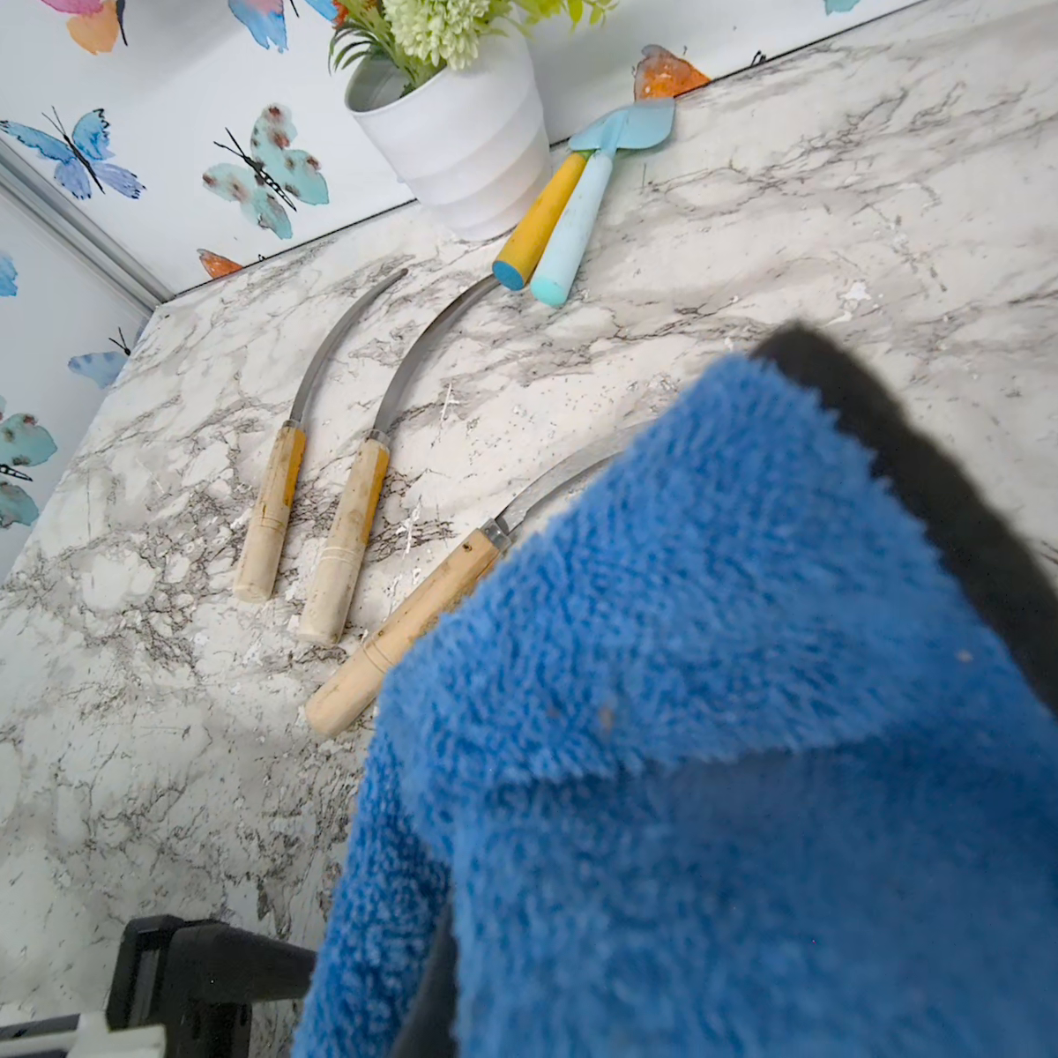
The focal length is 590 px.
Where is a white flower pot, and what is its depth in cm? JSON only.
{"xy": [460, 137], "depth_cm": 38.1}
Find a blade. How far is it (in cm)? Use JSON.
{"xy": [348, 321], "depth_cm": 49.8}
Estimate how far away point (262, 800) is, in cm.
32.1
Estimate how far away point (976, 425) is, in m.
0.239
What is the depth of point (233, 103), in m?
0.545
